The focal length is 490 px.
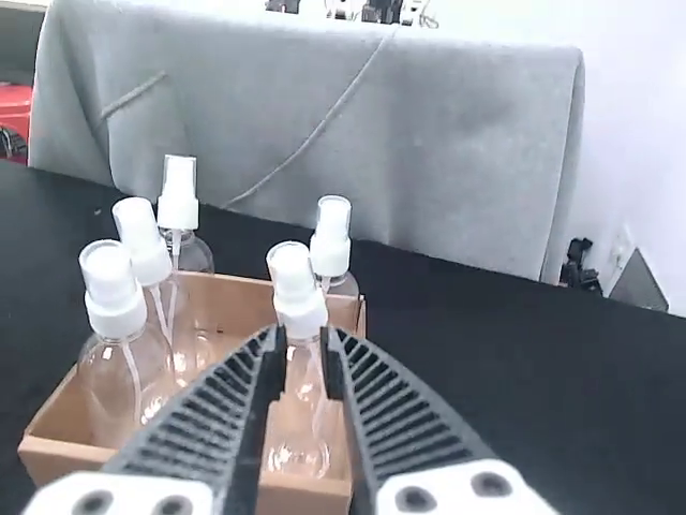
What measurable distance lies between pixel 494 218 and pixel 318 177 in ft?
0.602

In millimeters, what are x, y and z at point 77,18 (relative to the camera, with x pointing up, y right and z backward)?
(193, -215, -402)

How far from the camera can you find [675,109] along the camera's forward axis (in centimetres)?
120.6

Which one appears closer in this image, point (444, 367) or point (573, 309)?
point (444, 367)

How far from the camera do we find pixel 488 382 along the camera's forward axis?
343mm

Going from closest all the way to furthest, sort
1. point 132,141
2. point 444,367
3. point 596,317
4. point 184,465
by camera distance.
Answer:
point 184,465
point 444,367
point 596,317
point 132,141

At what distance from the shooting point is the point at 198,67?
0.423m

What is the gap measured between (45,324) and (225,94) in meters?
0.241

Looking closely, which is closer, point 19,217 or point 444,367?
point 444,367

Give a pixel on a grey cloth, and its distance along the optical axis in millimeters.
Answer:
[429, 160], 480 millimeters

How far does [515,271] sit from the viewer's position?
49.1 cm

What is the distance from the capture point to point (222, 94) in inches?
17.43

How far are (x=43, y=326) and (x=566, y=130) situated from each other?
1.578ft

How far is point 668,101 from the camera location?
1221mm

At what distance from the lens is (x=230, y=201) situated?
526 mm

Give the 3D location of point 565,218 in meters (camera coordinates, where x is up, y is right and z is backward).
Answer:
(0.035, 0.235, -0.503)

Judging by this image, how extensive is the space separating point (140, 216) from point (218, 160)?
0.278 meters

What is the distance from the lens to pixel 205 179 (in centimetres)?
52.0
